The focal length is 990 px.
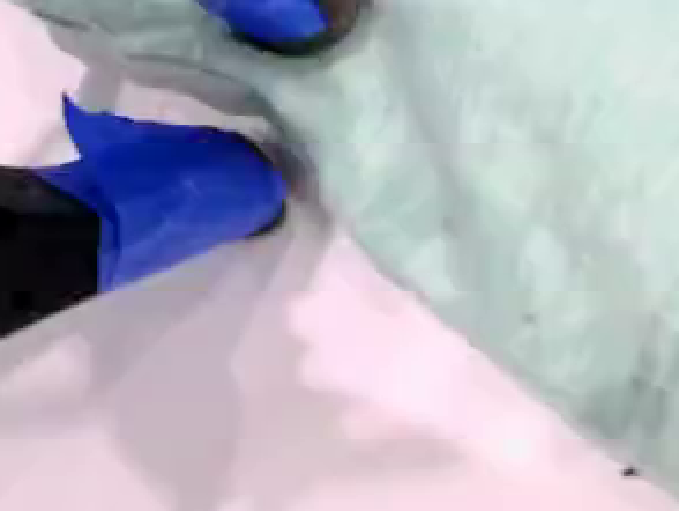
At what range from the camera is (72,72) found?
0.155m

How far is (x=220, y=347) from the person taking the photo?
0.140m

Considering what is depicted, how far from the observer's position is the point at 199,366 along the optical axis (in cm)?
14.2

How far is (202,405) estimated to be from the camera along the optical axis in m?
0.141

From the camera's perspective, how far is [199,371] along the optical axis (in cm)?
14.2

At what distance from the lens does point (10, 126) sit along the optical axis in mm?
158
